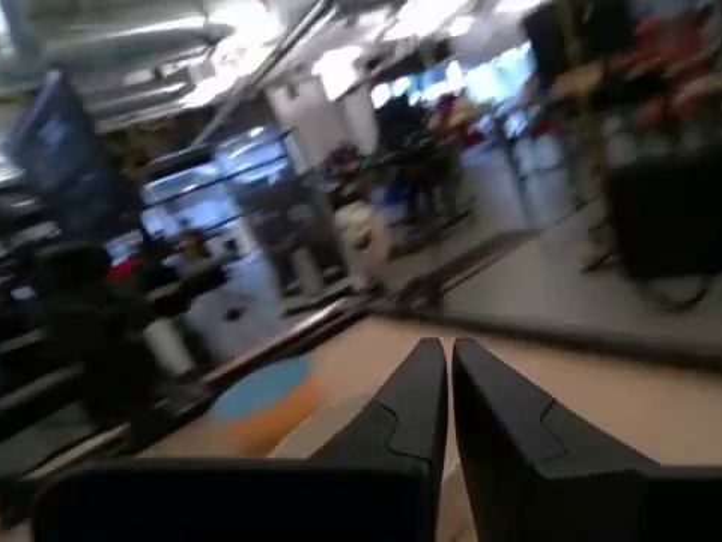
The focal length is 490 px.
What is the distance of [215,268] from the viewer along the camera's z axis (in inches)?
51.89

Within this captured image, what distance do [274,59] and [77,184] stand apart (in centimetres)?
383.4

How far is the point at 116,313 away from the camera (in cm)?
54.2

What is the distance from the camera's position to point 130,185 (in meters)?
1.19

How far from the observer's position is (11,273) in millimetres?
547

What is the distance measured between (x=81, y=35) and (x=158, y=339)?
417.6cm

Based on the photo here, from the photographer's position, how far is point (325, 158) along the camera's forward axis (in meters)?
5.00

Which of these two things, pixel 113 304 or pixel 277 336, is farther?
pixel 277 336

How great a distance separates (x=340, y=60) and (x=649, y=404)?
4.91 metres

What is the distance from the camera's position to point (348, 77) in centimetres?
477.5

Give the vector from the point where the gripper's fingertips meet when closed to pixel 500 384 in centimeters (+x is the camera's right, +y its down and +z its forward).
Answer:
(0.4, 0.0, -2.9)

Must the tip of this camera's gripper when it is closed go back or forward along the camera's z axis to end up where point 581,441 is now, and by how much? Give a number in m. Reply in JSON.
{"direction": "back", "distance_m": 0.048}

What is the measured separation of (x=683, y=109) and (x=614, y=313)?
1243mm

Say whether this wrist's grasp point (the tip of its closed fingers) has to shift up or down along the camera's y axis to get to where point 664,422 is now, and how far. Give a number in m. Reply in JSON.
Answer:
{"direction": "down", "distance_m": 0.091}

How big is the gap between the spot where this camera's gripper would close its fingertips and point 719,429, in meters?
0.31

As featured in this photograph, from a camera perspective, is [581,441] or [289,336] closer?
[581,441]

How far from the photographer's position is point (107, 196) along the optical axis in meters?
1.21

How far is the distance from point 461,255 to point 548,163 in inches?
45.13

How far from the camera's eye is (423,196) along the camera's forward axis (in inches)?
187.41

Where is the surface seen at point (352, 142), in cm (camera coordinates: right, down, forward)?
(-7.3, -128.7, 491.9)

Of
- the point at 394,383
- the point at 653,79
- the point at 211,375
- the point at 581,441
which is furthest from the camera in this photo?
the point at 653,79

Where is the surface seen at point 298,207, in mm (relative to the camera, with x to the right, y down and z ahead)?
(-335, -349, 2712)

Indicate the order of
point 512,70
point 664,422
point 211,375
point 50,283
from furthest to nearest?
point 512,70, point 211,375, point 50,283, point 664,422

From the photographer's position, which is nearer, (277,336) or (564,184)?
(277,336)

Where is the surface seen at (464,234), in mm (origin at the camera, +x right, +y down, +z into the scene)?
(969, -344, 4512)

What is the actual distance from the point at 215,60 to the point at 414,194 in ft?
7.32

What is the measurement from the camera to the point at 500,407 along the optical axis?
0.232 feet
